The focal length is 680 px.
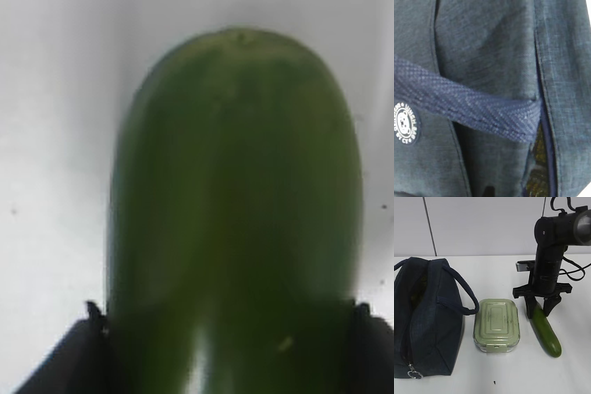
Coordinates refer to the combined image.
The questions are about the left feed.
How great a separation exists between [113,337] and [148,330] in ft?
0.034

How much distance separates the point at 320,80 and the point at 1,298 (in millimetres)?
83

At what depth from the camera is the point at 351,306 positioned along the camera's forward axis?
116 millimetres

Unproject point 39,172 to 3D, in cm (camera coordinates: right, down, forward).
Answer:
(-3.0, -0.5, 13.3)

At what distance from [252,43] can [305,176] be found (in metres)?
0.023

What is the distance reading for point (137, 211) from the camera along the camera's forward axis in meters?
0.109

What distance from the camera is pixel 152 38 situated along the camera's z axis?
0.119m

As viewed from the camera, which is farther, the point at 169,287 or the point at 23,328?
the point at 23,328

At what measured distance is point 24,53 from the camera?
0.401 feet

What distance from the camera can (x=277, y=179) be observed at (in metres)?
0.101

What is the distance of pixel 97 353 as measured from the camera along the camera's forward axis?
104mm

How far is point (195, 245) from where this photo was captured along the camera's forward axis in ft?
0.333

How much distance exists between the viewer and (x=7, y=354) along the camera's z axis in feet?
0.509

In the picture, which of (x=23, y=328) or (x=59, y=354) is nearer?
(x=59, y=354)

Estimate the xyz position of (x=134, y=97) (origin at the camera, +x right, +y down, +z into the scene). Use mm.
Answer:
(-11, -17, 122)

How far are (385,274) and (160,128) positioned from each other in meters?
0.059

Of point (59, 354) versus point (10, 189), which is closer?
point (59, 354)

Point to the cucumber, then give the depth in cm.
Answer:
(231,189), 10.1 cm
